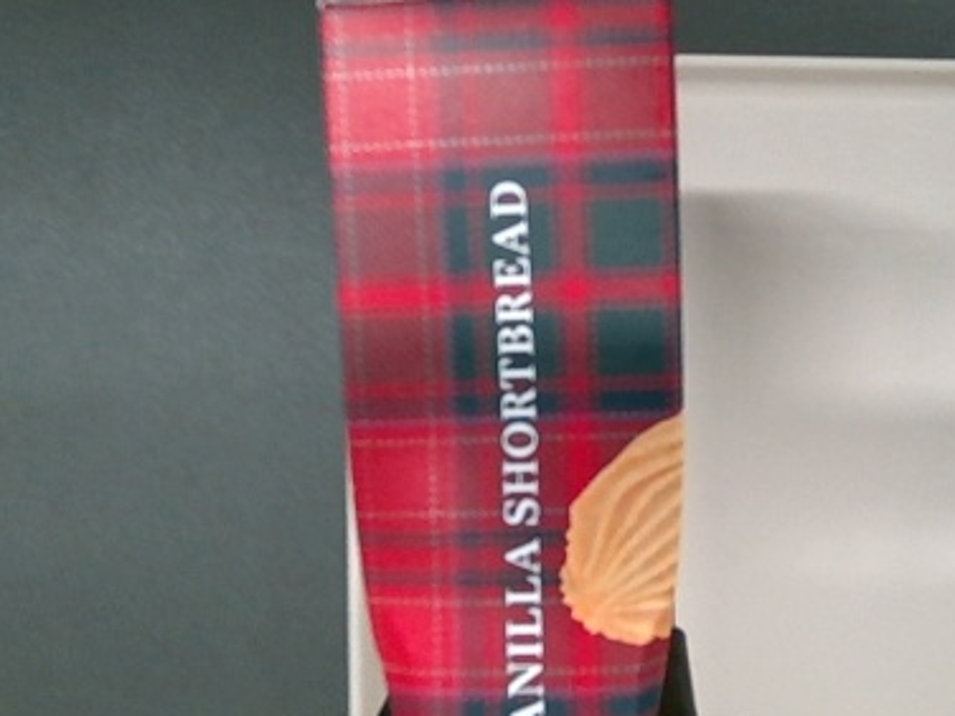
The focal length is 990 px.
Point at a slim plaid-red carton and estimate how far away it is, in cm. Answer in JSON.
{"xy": [496, 112], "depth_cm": 11.1}
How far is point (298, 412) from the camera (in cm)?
29.8
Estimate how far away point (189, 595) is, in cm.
29.9
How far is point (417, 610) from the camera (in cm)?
11.7
